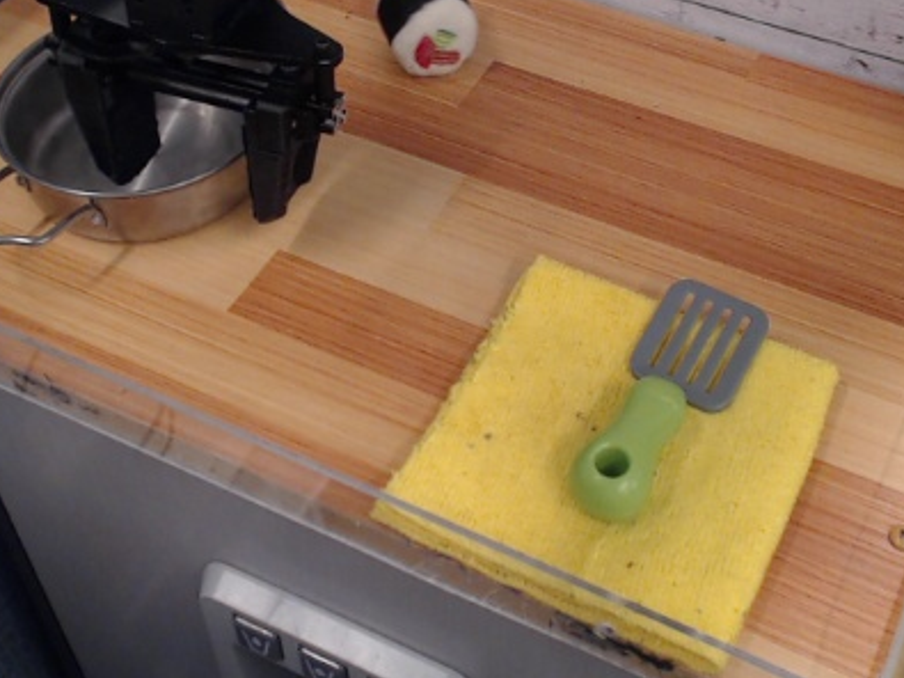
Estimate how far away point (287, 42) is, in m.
0.42
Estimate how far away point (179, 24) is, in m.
0.41
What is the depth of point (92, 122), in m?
0.45
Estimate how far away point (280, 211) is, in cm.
44.8
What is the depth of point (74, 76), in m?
0.44
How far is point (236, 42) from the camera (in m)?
0.42
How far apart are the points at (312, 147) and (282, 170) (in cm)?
2.4
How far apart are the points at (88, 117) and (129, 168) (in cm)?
2.7
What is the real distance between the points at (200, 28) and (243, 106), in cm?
3.2
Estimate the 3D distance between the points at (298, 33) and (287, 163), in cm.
4.1
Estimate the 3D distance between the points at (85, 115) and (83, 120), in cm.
0.3
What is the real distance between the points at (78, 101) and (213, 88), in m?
0.05
